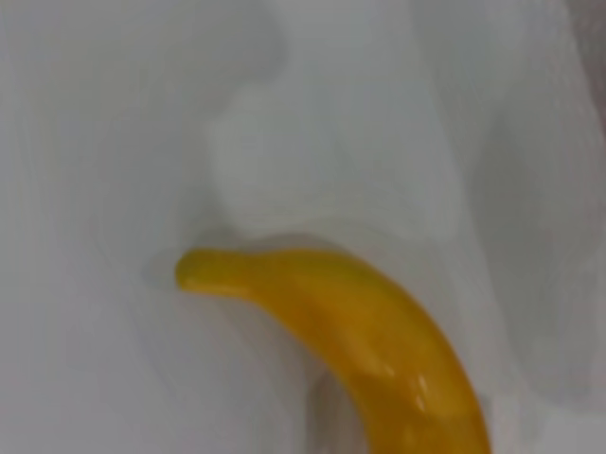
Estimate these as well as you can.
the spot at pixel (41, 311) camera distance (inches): 8.5
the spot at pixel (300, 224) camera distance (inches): 8.6
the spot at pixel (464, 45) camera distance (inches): 8.7
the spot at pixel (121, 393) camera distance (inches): 8.7
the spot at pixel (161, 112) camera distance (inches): 8.3
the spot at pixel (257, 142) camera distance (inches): 8.5
